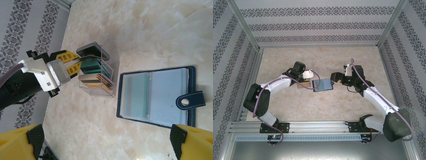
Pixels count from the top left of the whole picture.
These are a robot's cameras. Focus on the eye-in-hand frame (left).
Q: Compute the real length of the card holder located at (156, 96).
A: ~0.170 metres
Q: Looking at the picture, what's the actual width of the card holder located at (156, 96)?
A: ~0.106 metres
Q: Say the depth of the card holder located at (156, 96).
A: ~0.239 metres
